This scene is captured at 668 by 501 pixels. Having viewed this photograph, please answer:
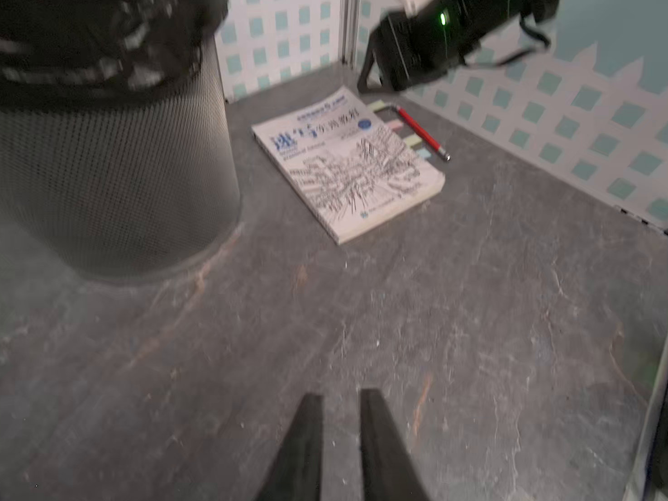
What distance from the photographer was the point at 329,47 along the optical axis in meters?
0.702

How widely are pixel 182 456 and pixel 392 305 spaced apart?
22.7cm

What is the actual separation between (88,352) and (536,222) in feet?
1.784

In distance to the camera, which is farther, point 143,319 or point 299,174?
point 299,174

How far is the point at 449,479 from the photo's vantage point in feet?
0.815

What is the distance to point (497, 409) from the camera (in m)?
0.280

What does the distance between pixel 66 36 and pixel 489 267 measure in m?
0.416

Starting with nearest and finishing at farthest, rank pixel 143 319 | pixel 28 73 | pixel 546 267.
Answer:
pixel 28 73, pixel 143 319, pixel 546 267

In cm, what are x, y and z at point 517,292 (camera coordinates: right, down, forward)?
(21.4, 4.5, 35.3)

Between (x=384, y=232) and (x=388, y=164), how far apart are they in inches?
5.40

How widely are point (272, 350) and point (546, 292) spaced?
1.037ft

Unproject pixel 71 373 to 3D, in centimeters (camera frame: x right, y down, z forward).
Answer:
(-23.9, 10.4, 28.3)

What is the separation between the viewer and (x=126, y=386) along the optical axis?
10.96 inches

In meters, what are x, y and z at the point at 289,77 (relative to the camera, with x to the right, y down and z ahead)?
(-0.099, -0.366, 0.671)

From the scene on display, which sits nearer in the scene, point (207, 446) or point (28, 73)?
point (28, 73)

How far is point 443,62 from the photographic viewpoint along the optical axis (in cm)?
30.4

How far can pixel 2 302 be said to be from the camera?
0.319 meters

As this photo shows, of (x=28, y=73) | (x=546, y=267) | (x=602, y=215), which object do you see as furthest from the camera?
(x=602, y=215)

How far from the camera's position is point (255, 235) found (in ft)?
1.265

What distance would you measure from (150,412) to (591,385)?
0.408m

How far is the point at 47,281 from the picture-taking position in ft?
1.100

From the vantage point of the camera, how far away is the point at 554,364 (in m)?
0.307

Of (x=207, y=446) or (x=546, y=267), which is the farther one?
(x=546, y=267)
